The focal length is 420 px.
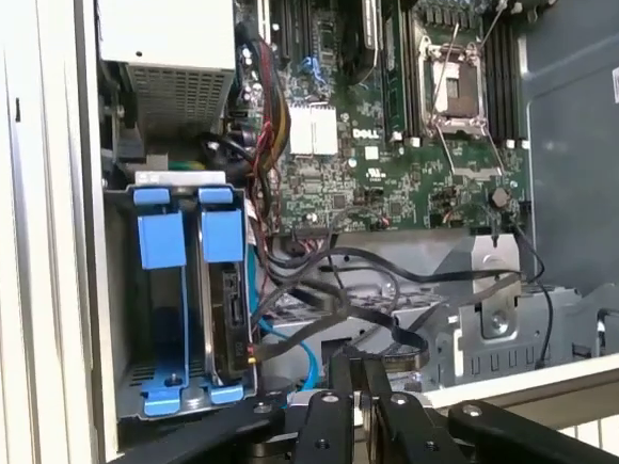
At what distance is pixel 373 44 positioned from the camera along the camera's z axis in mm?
329

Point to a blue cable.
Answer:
(312, 368)

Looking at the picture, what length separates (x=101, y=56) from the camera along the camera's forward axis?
199 millimetres

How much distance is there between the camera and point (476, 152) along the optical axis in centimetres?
43.9

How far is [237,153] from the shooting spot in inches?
11.26

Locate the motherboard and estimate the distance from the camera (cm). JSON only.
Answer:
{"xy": [407, 142], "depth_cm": 39.4}

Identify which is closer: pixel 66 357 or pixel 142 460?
pixel 142 460

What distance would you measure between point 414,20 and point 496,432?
1.362ft

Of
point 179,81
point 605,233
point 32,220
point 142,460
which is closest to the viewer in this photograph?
point 142,460

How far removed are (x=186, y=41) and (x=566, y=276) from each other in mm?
412

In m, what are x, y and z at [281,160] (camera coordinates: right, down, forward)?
(-0.024, -0.062, 0.372)

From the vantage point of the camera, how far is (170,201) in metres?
0.219

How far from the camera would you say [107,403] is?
0.632 feet

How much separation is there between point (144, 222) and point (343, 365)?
0.400 feet

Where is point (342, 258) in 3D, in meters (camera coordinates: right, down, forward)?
(0.031, 0.025, 0.399)

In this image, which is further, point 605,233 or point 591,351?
point 605,233

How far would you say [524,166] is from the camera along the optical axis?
0.460m

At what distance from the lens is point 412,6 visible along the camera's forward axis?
0.412 metres

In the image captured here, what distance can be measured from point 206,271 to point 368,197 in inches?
8.28
